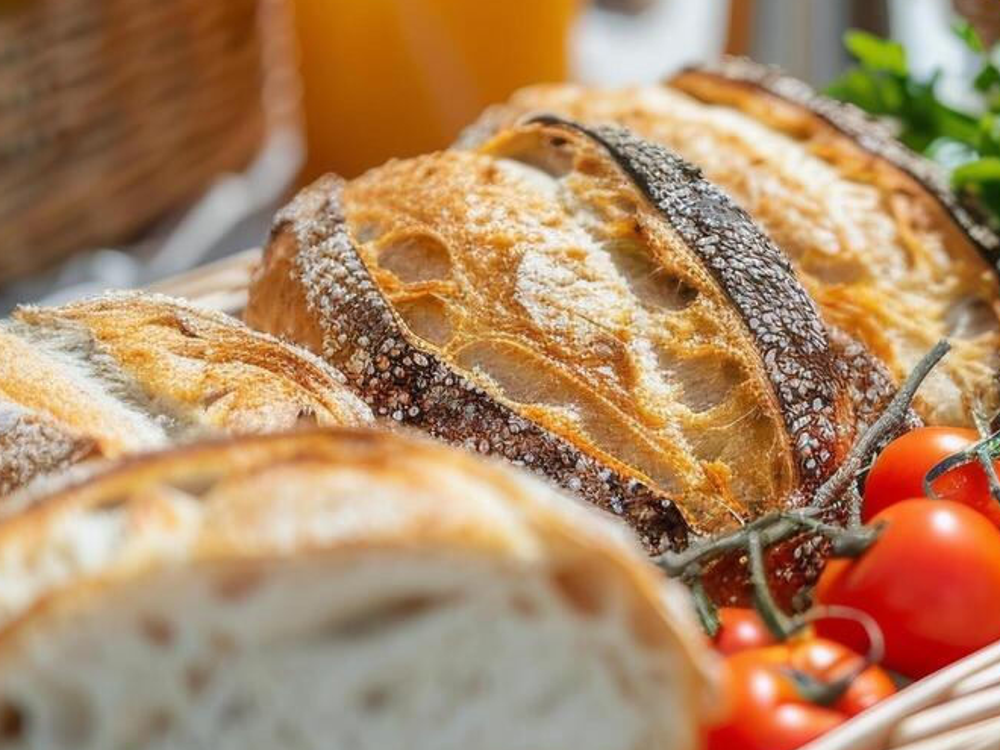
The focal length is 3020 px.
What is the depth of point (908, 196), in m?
0.713
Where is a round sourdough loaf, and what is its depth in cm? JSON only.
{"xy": [576, 321], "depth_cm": 65.9}
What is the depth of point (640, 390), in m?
0.653
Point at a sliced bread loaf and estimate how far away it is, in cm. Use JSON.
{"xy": [843, 220], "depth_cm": 70.3}
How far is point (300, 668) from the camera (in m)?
0.523
